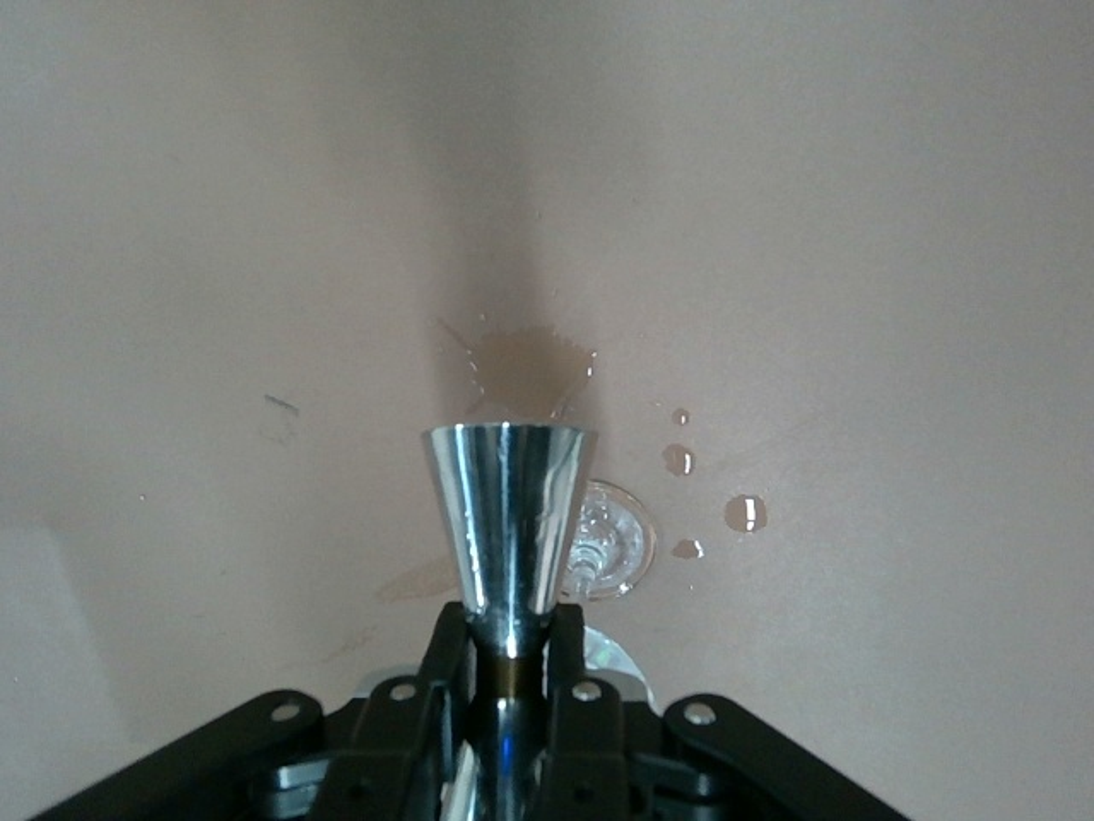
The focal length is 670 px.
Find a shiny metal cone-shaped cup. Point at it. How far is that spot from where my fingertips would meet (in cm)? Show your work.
Where the fingertips would meet: pixel (510, 668), depth ≈ 16.4 cm
Shiny metal cone-shaped cup: pixel (510, 479), depth ≈ 13.3 cm
Ahead = object depth − fingertip depth = 13.3 − 16.4 = -3.1 cm
Right of the fingertips ≈ 0.2 cm
Down from the fingertips ≈ -5.0 cm
Straight-line distance = √(ahead² + right² + down²) = √((-3.1)² + 0.2² + (-5.0)²) = 5.9 cm
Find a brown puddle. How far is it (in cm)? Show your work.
Position in the image: (530, 372)
Edges: (514, 412), (518, 330)
Apparent size = √((518 − 514)² + (412 − 330)²) = 82 px
True size ≈ 4.1 cm
Distance = focal length × true size / apparent size = 670 × 4.1 / 82 = 33.5 cm
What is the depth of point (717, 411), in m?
0.315
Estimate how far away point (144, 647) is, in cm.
42.3
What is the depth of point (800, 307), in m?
0.294
